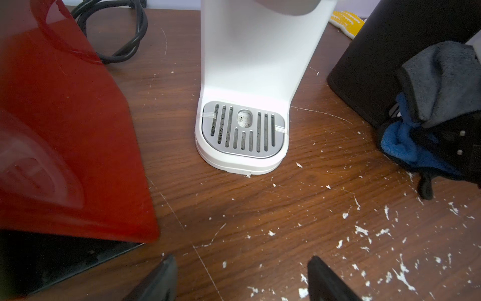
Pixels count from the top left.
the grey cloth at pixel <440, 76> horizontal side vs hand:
right
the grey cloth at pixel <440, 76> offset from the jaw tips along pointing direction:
16 centimetres
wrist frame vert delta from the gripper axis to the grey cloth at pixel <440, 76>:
8 centimetres up
